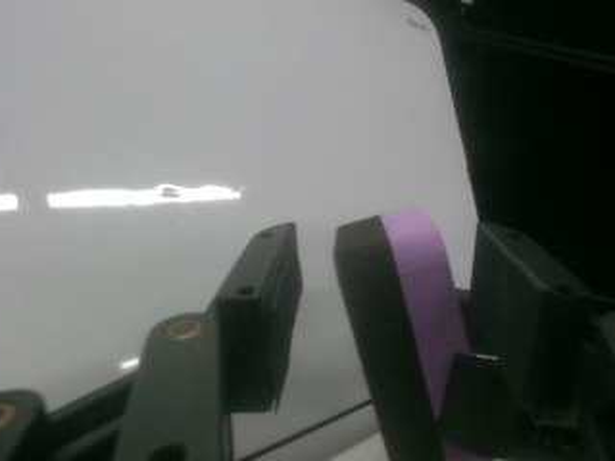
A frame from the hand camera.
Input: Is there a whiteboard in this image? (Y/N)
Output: Y.
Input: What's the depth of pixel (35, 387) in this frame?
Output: 15.6 centimeters.
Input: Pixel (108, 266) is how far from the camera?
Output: 17.7 centimeters.
